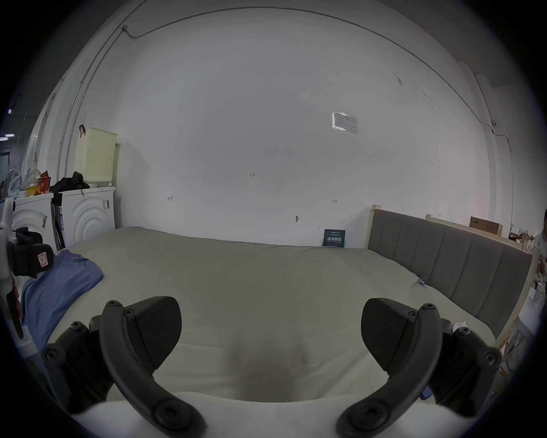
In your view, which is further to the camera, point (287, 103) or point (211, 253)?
point (287, 103)

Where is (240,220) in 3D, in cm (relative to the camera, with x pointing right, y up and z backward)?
(-23.4, -0.6, -113.0)

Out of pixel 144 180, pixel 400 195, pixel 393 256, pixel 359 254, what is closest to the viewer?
pixel 393 256

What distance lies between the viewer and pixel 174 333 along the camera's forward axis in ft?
0.210

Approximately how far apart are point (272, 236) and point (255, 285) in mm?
595

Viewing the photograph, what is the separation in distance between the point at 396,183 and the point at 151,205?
2087mm

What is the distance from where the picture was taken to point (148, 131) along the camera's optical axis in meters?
0.976

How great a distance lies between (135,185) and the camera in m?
1.049

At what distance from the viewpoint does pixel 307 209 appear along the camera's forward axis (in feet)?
3.734

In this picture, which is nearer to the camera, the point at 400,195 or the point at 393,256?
the point at 393,256

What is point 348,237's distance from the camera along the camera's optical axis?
1.184 metres

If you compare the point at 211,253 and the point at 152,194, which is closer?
the point at 211,253

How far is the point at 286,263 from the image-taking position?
0.786 meters

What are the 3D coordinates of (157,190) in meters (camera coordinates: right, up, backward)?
(-0.932, 0.230, -1.068)

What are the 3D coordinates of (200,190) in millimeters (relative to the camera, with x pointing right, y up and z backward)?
(-530, 212, -1086)

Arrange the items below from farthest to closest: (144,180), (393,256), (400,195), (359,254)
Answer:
1. (400,195)
2. (144,180)
3. (359,254)
4. (393,256)

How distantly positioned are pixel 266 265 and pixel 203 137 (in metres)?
0.987

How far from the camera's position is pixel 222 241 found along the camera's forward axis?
41.41 inches

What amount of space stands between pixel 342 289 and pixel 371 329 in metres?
0.581

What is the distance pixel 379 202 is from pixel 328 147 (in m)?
0.613

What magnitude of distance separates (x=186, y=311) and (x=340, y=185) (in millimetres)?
1179

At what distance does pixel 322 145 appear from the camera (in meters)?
1.068

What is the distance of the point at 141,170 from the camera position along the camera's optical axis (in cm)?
103.2
